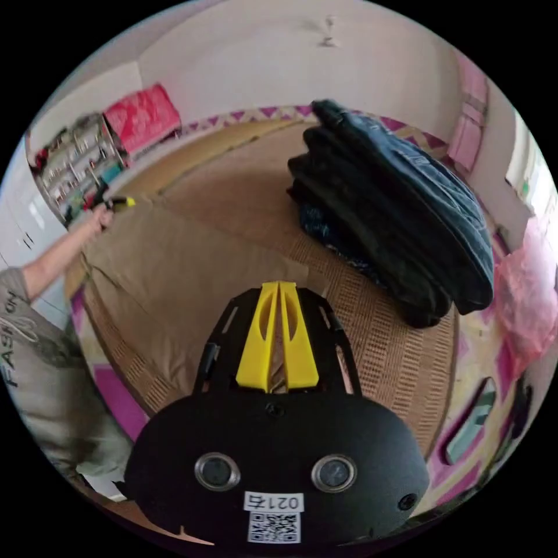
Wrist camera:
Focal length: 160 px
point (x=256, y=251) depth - 12.9in.
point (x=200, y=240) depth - 14.0in.
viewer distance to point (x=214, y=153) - 27.4in.
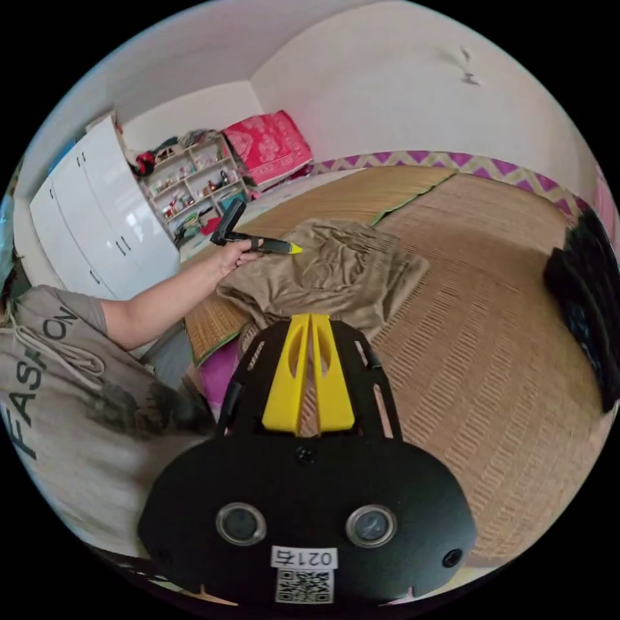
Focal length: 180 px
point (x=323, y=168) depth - 78.6in.
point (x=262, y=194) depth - 80.7in.
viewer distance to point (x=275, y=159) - 71.3in.
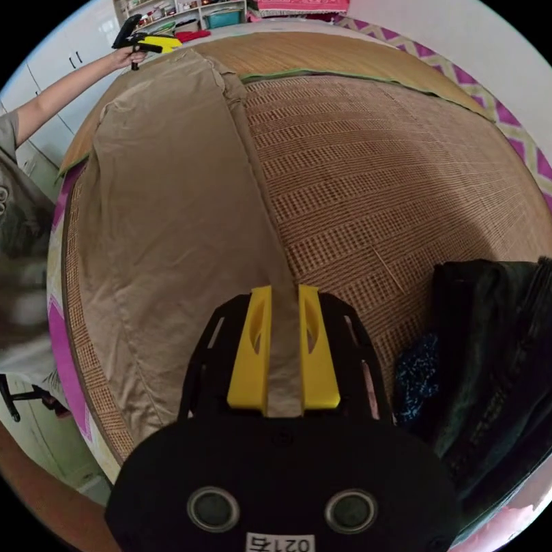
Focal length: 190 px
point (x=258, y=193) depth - 9.6in.
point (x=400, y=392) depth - 6.9in.
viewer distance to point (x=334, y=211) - 9.5in.
